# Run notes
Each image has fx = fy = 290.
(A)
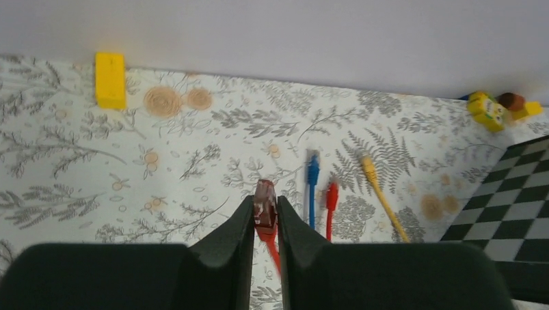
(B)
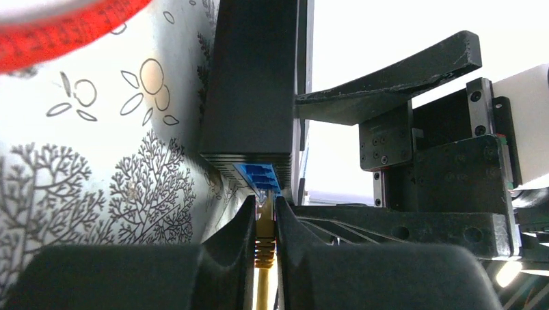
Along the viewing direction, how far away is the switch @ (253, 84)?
About 9.3 centimeters.

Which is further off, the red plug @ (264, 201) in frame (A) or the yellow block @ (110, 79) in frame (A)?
It would be the yellow block.

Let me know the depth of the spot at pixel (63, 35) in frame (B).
4.7 centimeters or so.

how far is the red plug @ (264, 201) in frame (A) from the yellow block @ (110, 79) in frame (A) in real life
approx 24.0 centimeters

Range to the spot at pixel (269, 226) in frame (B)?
Somewhere near 11.3 centimeters.

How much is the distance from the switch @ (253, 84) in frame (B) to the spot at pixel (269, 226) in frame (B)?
Close to 5.4 centimeters.

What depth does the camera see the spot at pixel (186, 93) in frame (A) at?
Roughly 33.8 centimeters from the viewpoint.

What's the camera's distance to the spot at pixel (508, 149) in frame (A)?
Maybe 52.1 centimeters.

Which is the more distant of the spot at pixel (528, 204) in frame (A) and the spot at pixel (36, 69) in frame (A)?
the spot at pixel (528, 204) in frame (A)

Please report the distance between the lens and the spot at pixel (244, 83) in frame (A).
37.0 centimeters from the camera.

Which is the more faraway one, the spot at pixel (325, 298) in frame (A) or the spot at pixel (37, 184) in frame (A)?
The spot at pixel (37, 184) in frame (A) is further.

